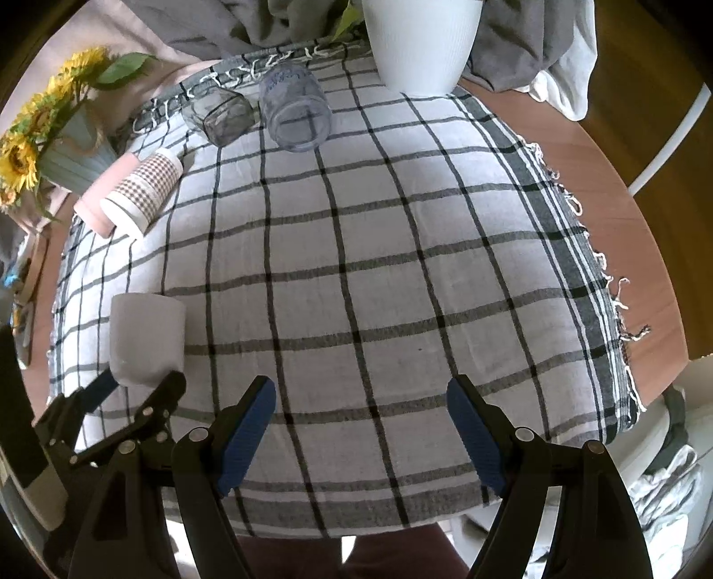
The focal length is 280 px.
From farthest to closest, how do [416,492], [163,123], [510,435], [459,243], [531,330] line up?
[163,123] → [459,243] → [531,330] → [416,492] → [510,435]

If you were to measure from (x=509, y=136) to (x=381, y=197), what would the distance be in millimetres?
177

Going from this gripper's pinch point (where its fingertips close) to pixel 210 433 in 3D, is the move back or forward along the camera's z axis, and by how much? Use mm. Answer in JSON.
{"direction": "back", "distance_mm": 59}

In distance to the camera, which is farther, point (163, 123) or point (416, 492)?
point (163, 123)

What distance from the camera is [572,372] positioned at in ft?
0.537

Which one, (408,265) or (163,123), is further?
(163,123)

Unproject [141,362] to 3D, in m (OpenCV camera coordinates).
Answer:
(-0.147, 0.038, 0.139)

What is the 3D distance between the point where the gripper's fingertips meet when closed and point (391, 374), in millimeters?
53

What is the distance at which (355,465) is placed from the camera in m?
0.161

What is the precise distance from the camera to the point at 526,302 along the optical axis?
18.4cm

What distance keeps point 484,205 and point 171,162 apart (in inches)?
12.90

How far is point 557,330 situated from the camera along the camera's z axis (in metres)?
0.175

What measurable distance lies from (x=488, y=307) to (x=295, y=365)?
14.4 centimetres

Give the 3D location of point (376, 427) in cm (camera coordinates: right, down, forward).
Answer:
(1.1, 8.0, 16.8)

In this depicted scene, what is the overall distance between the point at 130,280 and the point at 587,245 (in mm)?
465

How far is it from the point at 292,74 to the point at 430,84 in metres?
0.167

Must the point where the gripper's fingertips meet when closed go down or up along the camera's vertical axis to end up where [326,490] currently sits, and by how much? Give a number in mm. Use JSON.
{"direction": "down", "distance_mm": 90}

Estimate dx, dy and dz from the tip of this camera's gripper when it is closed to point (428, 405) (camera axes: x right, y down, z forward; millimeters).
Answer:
(44, 29, 40)

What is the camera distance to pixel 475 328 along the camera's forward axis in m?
0.182

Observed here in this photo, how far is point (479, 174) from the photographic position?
22.1 centimetres

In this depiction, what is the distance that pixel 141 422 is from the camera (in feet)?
0.332

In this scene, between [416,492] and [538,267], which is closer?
[416,492]

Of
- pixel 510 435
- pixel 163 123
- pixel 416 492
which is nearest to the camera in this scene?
pixel 510 435

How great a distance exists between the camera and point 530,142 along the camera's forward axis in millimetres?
241

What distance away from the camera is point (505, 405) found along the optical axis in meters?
0.164

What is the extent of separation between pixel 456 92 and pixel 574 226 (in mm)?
230

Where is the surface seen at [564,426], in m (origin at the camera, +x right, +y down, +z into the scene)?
(0.158, 0.093, 0.152)
